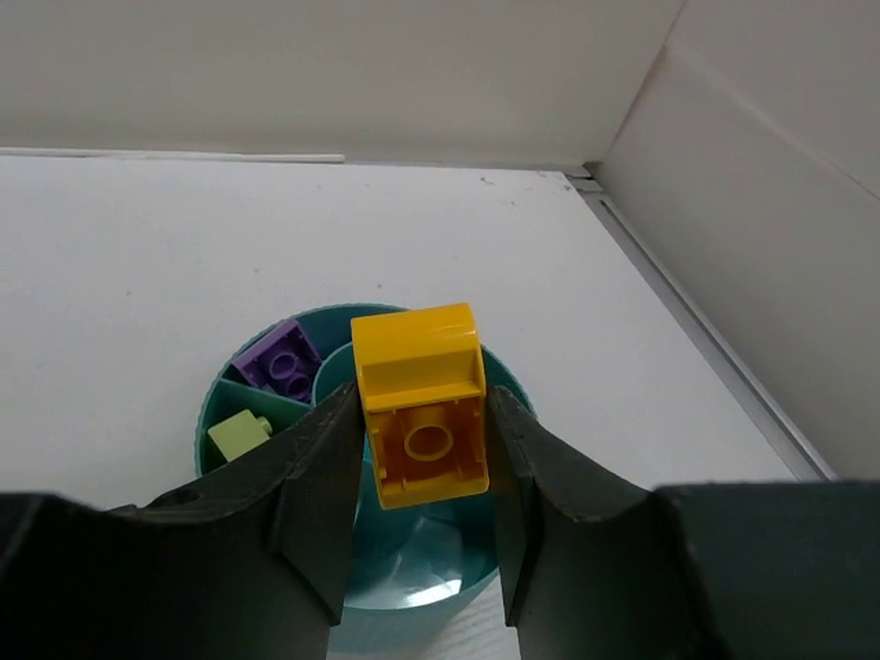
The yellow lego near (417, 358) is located 0.019m from the end effector's fingertips.
